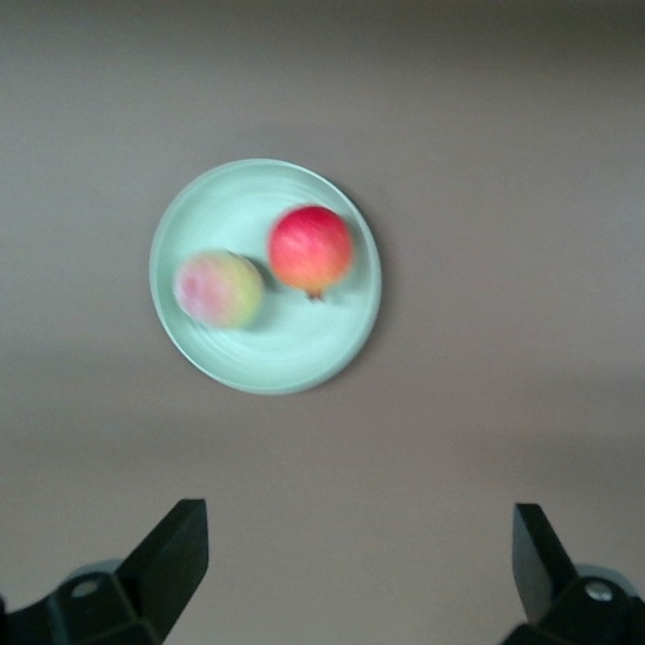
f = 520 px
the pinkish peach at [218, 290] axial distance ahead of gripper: 32.7 centimeters
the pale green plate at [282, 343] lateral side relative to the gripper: Left
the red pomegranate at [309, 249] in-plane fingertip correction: Left by 6.5 centimeters, up by 9.1 centimeters
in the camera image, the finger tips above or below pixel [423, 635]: Above
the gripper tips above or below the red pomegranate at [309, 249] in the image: Below
